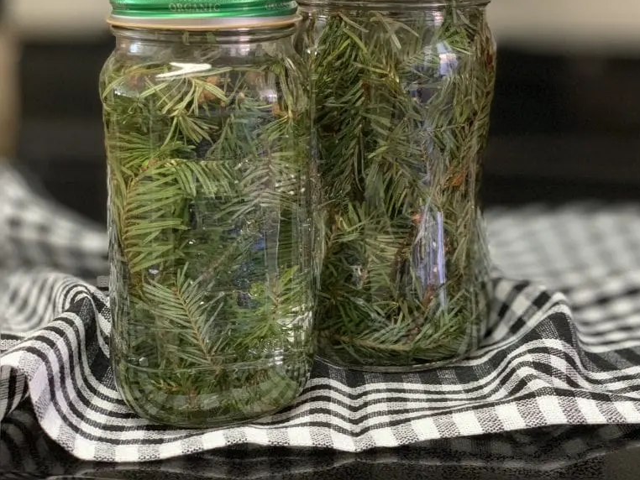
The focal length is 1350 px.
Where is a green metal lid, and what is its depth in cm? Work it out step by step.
Pixel: (203, 2)
Edge pixels: (110, 3), (294, 0)
Span in the image = √((294 − 110)² + (3 − 0)²) = 184 px
True span ≈ 7.5 cm
Distance from the camera = focal length × true span ÷ span in the image = 1350 × 7.5 ÷ 184 = 55.0 cm
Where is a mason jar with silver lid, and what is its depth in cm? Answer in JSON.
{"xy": [399, 151], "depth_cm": 62.6}
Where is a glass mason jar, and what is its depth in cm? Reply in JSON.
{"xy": [210, 200], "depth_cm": 56.9}
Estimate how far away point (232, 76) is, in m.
0.569
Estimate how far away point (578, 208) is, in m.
0.931
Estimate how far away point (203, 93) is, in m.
0.563
